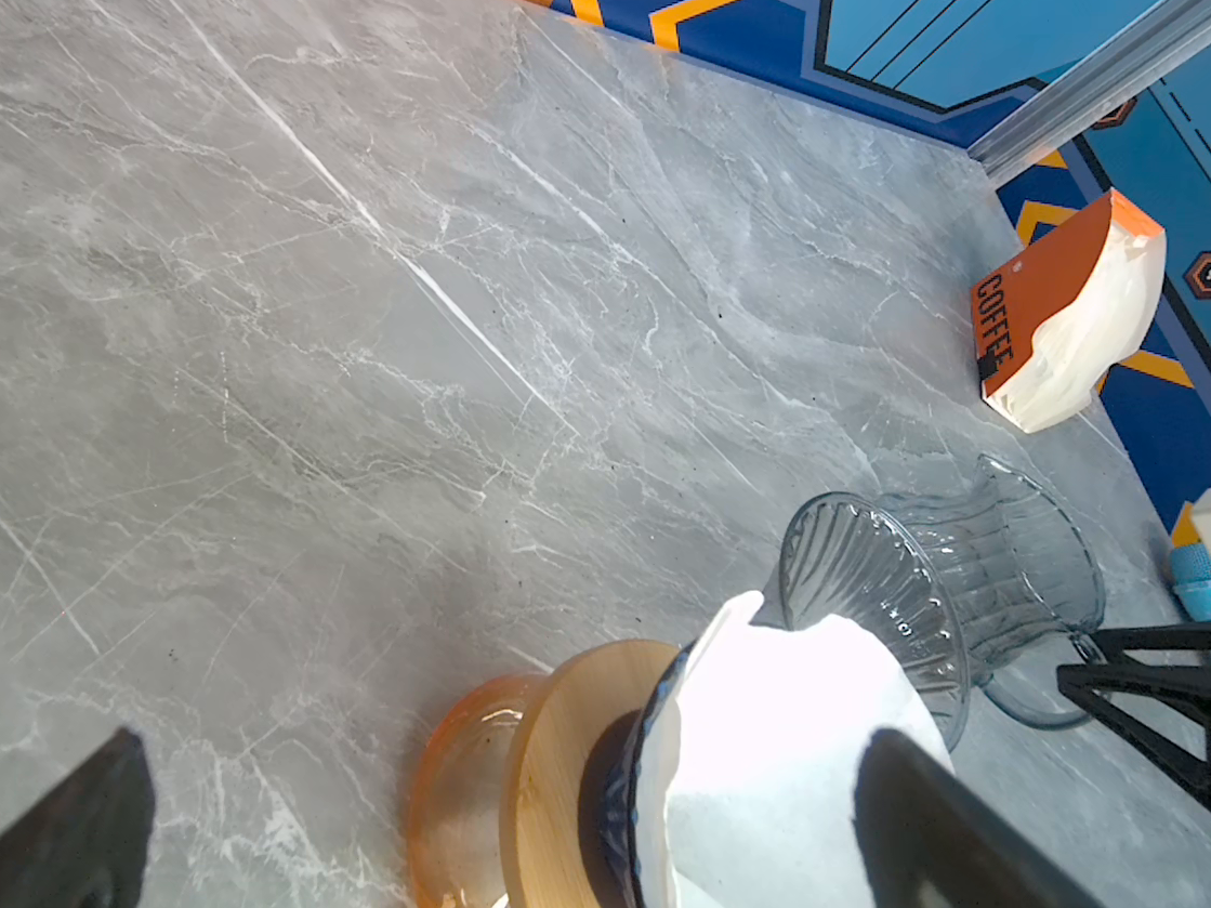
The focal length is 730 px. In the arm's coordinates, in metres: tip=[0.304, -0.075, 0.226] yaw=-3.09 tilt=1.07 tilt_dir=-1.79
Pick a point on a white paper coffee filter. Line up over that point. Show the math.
White paper coffee filter: pixel (779, 767)
Where the gripper would land: (239, 813)
Offset right in the picture: about 0.129 m
Offset up in the picture: about 0.007 m
Picture right, in the arm's axes = (cos(yaw), sin(yaw)) = (cos(-3.09), sin(-3.09)) = (-0.999, -0.052)
Picture up, in the arm's axes = (-sin(yaw), cos(yaw)) = (0.052, -0.999)
Move = offset right * picture right + offset up * picture up = 0.129 * (-0.999, -0.052) + 0.007 * (0.052, -0.999) = (-0.129, -0.014) m
Goal = tip + move = (0.304, -0.075) + (-0.129, -0.014) = (0.175, -0.089) m
Length of the move = sqrt((-0.129)^2 + (-0.014)^2) = 0.130 m
Lined up to begin with (within 0.02 m)? 0.130 >= 0.02, so no
